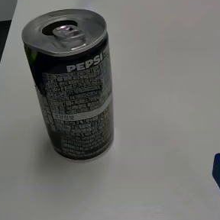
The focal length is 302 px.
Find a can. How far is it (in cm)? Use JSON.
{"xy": [70, 84], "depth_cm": 17.7}
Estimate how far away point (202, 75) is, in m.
0.292
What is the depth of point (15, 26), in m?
0.389
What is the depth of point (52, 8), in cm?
41.5
